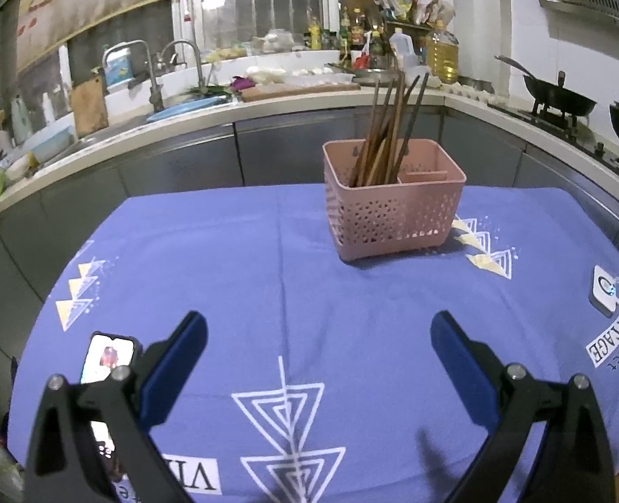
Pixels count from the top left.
Input: In this photo, does the pink utensil basket at (394, 210) lie less than 20 inches from the point the shot was taken from?
A) No
B) Yes
Output: B
Input: In this photo, does the spot at pixel (114, 335) lie less than 6 inches from the point the shot was taken from?
A) No
B) Yes
Output: A
Input: In this photo, does the spot at pixel (168, 132) lie less than 49 inches from the point the shot was taken from?
A) Yes
B) No
Output: A
